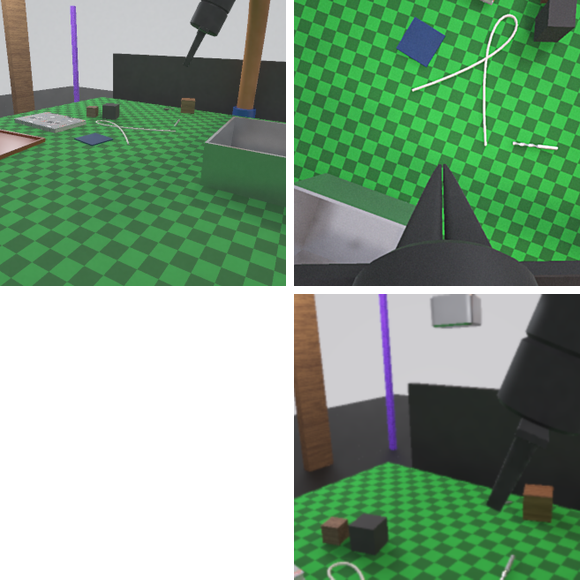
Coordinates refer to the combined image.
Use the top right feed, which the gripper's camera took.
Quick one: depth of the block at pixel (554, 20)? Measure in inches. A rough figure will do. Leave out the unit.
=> 11
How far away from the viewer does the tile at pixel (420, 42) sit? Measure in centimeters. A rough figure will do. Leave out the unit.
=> 34
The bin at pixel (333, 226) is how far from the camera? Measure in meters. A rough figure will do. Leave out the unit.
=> 0.37
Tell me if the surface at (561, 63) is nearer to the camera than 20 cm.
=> no
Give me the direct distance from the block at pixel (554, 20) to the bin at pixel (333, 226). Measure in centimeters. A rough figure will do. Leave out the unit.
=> 59
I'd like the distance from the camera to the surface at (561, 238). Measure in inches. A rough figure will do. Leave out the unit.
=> 14
